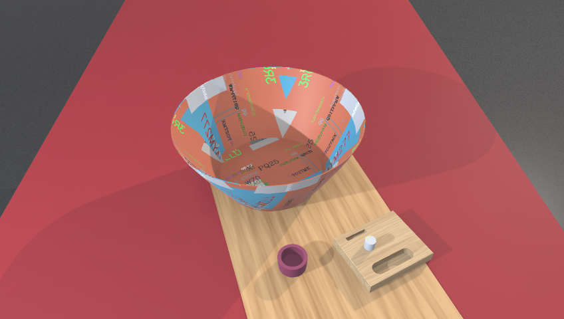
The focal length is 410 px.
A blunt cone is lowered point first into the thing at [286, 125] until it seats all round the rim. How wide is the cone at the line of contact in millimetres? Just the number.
235

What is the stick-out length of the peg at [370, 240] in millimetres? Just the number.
12

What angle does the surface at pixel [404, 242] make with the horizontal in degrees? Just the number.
0

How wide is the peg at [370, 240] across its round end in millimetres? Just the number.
12

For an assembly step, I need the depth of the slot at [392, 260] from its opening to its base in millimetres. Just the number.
10

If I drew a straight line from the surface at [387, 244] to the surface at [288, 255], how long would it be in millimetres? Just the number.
113

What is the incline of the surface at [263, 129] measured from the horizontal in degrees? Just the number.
61

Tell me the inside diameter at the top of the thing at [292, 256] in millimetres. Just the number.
26

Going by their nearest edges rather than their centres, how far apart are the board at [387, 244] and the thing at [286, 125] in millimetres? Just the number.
59

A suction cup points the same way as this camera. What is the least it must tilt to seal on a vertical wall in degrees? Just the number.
43

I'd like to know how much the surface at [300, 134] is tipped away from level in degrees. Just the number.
61

